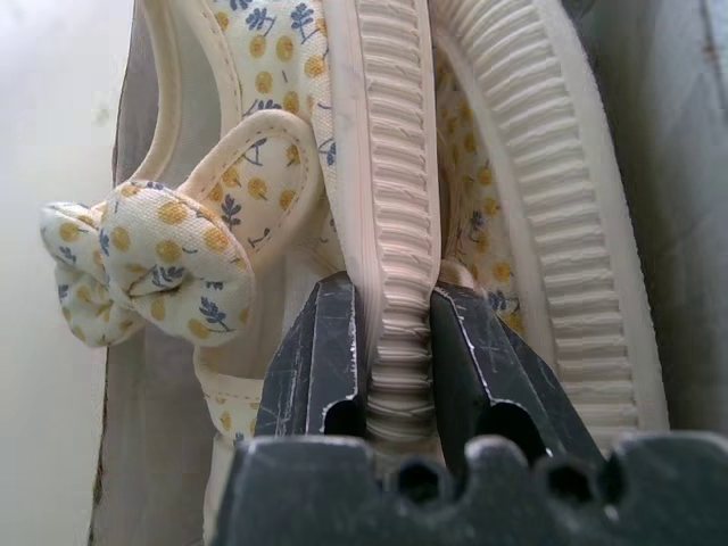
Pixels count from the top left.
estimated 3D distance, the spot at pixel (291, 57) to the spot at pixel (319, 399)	7 cm
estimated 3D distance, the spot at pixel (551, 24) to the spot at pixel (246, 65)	7 cm
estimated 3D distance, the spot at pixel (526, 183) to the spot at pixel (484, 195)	1 cm
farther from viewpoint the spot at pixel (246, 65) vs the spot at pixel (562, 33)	the spot at pixel (246, 65)
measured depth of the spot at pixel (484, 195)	10 cm
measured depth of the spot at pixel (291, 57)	10 cm
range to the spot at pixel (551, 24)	9 cm
